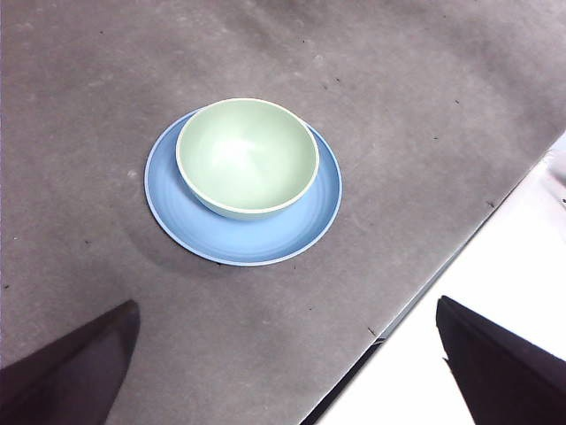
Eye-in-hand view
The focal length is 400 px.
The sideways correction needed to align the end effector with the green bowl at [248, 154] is forty-seven millimetres to the left.
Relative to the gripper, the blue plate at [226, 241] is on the left.
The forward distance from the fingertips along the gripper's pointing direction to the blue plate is two hundred fifty-two millimetres.
